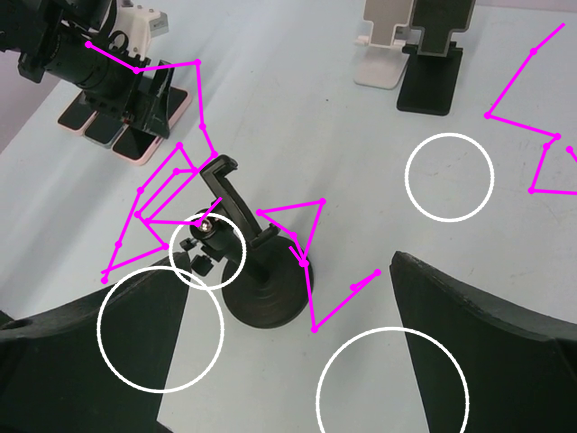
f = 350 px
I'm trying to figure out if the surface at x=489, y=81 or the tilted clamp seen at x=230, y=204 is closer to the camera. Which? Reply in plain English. The tilted clamp seen at x=230, y=204 is closest.
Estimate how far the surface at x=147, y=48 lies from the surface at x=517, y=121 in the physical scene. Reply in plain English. I'd say 49.1 centimeters.
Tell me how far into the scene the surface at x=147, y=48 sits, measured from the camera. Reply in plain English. 46.7 centimeters, roughly.
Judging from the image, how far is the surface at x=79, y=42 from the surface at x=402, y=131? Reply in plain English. Around 40.5 centimeters.
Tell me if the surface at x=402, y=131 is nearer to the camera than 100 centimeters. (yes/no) yes
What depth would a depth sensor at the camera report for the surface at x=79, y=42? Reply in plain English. It's roughly 39.4 centimeters from the lens.
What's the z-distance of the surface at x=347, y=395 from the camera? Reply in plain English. Approximately 36.2 centimeters.
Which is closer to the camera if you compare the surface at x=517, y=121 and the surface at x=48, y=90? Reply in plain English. The surface at x=517, y=121, by the look of it.
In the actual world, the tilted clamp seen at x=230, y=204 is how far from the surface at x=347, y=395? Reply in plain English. roughly 23.8 centimeters
